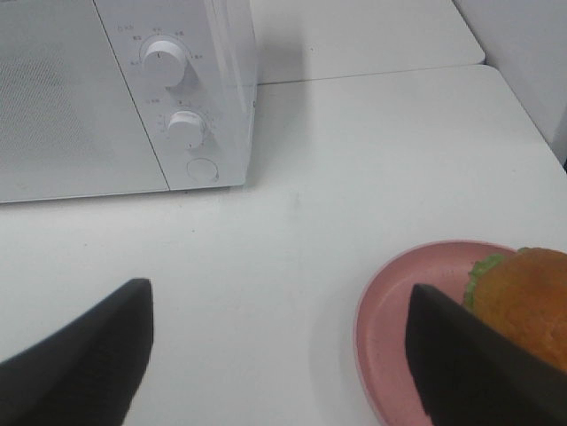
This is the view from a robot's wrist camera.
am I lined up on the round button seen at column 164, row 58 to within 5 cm no
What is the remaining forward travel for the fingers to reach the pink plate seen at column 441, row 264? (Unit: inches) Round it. The pink plate seen at column 441, row 264: 11 in.
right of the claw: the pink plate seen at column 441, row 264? yes
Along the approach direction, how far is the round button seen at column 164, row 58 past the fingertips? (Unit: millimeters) 300 mm.
